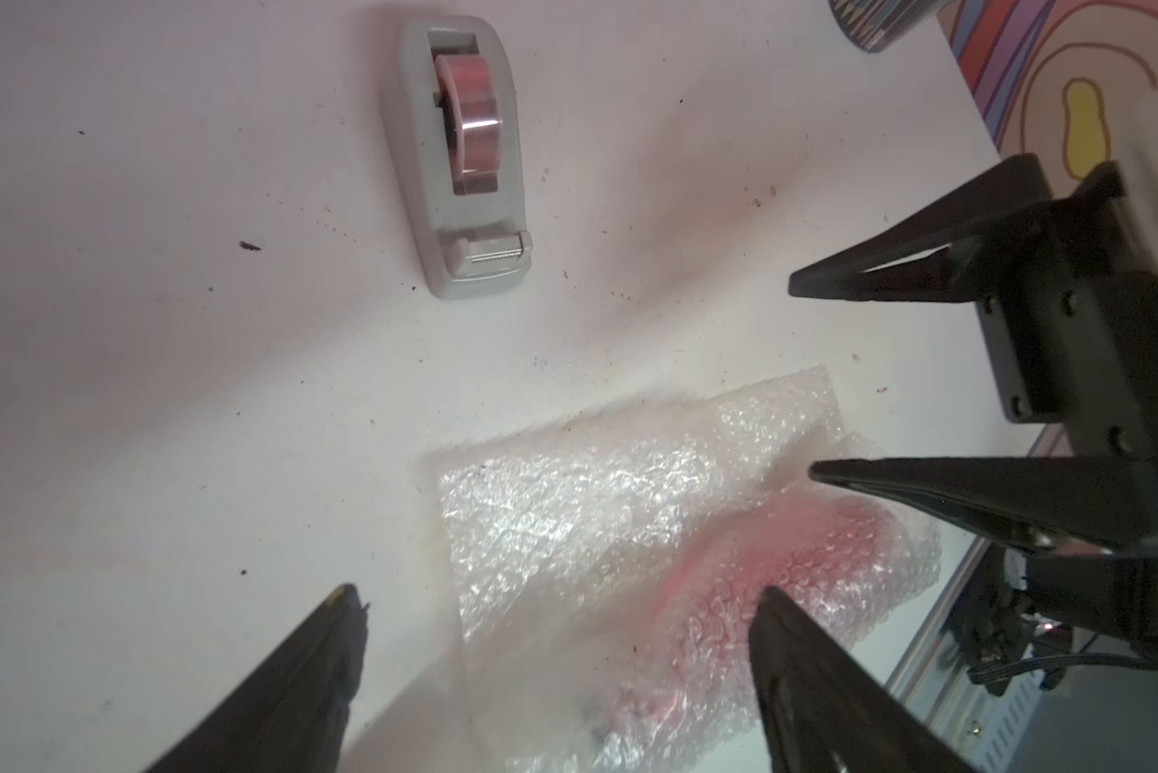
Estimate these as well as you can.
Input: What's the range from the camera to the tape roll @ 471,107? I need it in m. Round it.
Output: 0.20 m.
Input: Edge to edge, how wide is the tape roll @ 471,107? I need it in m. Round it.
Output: 0.02 m.
